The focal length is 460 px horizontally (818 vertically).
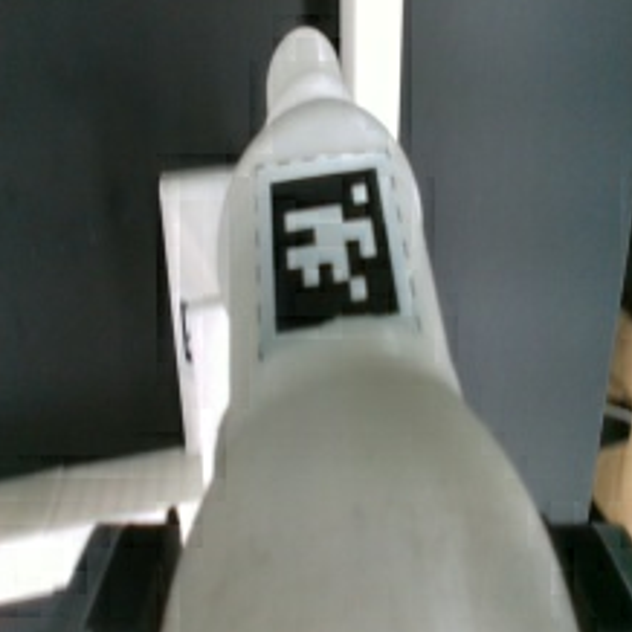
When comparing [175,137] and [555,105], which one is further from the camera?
[555,105]

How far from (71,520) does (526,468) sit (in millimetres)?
271

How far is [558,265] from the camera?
273 mm

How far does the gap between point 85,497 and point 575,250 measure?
28.3 centimetres

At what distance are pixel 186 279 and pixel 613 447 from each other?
129.1 centimetres

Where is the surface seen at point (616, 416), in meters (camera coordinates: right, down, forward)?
(0.800, 0.150, 1.213)

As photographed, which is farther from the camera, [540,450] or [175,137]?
[540,450]

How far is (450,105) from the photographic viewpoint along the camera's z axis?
0.24 metres

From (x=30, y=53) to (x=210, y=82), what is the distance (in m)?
0.08

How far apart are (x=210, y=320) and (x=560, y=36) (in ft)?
0.66

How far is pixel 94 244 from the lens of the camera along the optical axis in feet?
0.73

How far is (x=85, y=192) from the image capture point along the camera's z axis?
0.713 feet

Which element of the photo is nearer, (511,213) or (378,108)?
(378,108)

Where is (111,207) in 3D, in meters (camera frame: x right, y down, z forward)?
(-0.097, -0.029, 0.221)

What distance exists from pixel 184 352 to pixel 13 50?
10.4 cm

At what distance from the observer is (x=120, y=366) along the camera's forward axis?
239 millimetres

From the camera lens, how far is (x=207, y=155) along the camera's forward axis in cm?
22.3

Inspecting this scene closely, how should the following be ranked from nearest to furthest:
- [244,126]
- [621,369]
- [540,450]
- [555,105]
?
[244,126] → [555,105] → [540,450] → [621,369]

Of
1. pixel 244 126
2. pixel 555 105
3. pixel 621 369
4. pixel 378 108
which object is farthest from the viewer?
pixel 621 369

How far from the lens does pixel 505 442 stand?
297 millimetres

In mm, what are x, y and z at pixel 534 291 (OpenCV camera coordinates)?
(131, -8, 274)

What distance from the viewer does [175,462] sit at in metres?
0.25

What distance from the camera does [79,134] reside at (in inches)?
8.32
